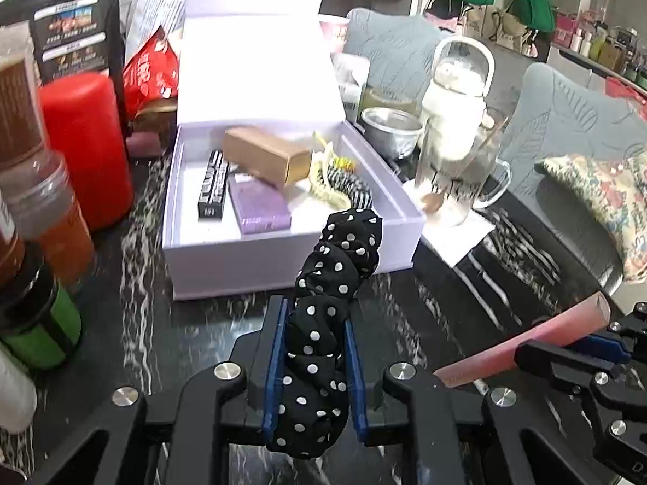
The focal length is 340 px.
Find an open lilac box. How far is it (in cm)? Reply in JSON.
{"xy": [280, 266], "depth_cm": 26.4}
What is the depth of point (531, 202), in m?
0.550
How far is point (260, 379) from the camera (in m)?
0.080
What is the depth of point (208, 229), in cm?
32.2
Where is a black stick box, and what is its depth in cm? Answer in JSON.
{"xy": [214, 183], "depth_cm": 35.0}
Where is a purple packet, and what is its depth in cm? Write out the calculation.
Location: (258, 205)
Edges: (233, 205), (286, 197)
Size in pixels = √((286 - 233)² + (205 - 197)²) = 54 px
Actual size ≈ 5.5 cm
Depth = focal length × actual size / size in pixels = 340 × 5.5 / 54 = 34.6 cm
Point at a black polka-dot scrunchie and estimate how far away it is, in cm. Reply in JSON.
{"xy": [340, 255], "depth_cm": 12.3}
